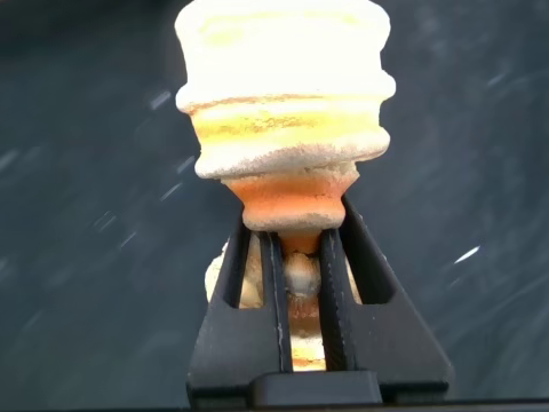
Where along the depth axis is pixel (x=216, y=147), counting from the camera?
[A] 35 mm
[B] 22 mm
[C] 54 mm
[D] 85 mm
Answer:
D
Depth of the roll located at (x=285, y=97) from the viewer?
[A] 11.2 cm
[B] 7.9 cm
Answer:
B
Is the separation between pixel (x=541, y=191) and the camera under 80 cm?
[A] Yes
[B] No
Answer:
A
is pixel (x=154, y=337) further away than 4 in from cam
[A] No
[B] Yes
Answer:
B
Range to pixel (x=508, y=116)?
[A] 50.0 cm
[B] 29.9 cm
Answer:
B
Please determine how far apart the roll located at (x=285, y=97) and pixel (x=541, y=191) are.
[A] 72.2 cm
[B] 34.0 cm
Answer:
B
